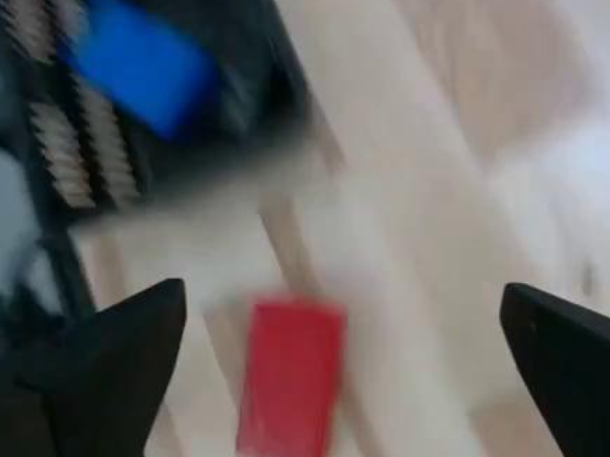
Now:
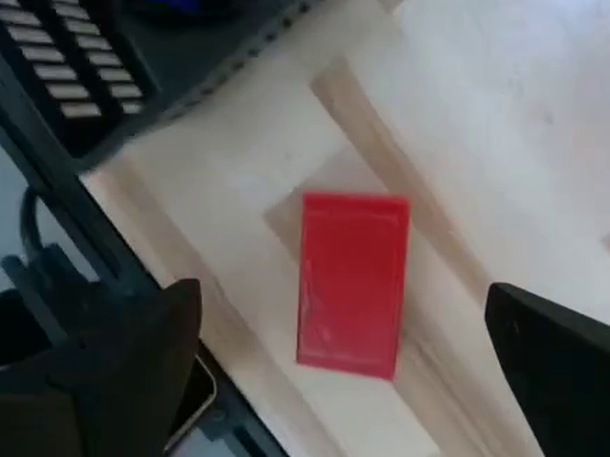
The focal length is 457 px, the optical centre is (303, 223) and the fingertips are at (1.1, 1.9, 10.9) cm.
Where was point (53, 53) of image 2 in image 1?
[72, 143]
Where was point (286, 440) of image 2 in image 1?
out of view
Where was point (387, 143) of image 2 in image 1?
[308, 275]
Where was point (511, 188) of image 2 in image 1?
[399, 341]
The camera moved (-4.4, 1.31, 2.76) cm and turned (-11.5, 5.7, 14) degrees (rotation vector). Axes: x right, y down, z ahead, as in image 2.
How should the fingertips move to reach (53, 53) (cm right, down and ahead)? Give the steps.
In image 1: (72, 143)
Lens distortion: small
With the camera's turn undone = (72, 143) rotated by (11.5, -5.7, -14) degrees = (-27, 109)
Disparity in x = -27 - 53 = -80 px
Pixels from centre = -27 - 303 = -330 px
Depth = (focal length * move right - pixels from centre * move ahead) / disparity = (457 * (-4.4) - (-330) * 2.76) / (-80) = (-2010.8 - (-910.8)) / (-80) = -1100 / (-80) = 13.8 cm
Right of the camera = (x - centre x) * depth / focal length = (53 - 303) * 13.8 / 457 = -7.5 cm
Down from the camera = (y - centre y) * depth / focal length = (53 - 223) * 13.8 / 457 = -5.1 cm
From the fingertips = (right, down, depth) - fingertips = (-7.5, -5.1, 13.8) - (1.1, 1.9, 10.9) = (-8.6, -7.0, 2.9) cm
Between the fingers? no
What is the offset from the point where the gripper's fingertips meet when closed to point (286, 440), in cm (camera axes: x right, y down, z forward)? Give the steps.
In image 1: out of view, so can't triangulate
Depth ~ 18.3 cm
Right of the camera = (x - centre x) * depth / focal length = (286 - 303) * 18.3 / 457 = -0.7 cm
Down from the camera = (y - centre y) * depth / focal length = (440 - 223) * 18.3 / 457 = 8.7 cm
From the fingertips = (right, down, depth) - fingertips = (-0.7, 8.7, 18.3) - (1.1, 1.9, 10.9) = (-1.8, 6.8, 7.4) cm
Between the fingers? no
